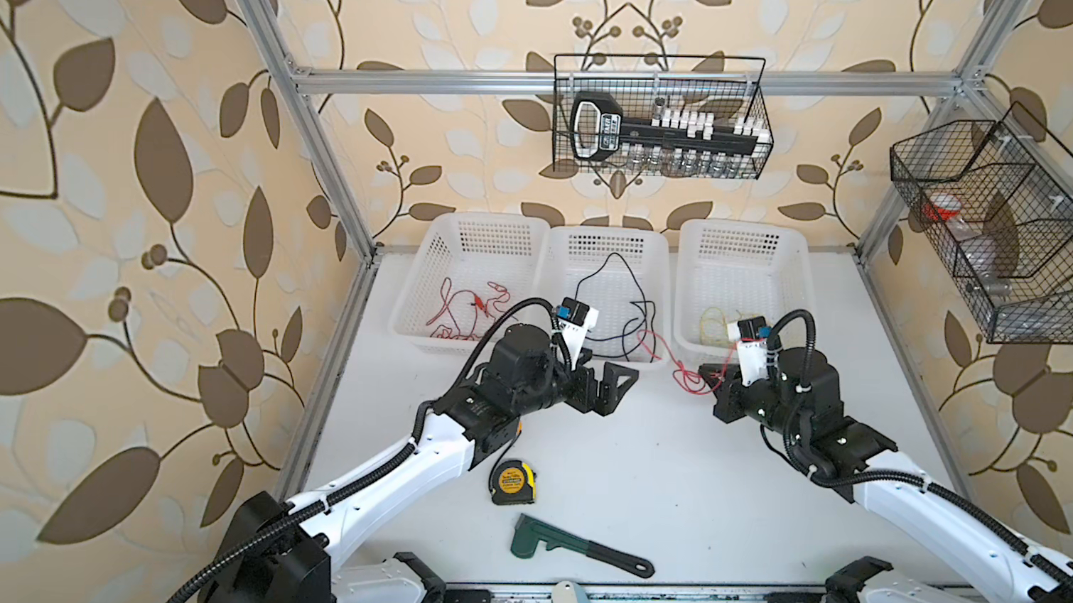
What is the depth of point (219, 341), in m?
0.78
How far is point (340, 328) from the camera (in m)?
1.15
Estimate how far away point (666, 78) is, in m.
0.92
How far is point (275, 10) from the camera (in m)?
0.86
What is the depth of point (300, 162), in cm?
102.0
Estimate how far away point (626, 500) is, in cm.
86.5
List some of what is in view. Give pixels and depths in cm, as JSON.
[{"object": "yellow black tape measure", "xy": [515, 482], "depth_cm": 85.2}, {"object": "green black pipe wrench", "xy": [531, 533], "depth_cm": 81.8}, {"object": "red item in wire basket", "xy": [941, 208], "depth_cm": 81.8}, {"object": "black socket set holder", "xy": [600, 127], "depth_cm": 85.3}]
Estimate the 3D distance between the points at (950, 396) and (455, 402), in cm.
92.2
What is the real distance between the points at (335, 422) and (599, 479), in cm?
50.0
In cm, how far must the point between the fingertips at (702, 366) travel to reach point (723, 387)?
10.7
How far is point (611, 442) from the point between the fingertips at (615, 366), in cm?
21.7
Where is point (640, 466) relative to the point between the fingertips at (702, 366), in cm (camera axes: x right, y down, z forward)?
-8.7, 18.4, 9.0
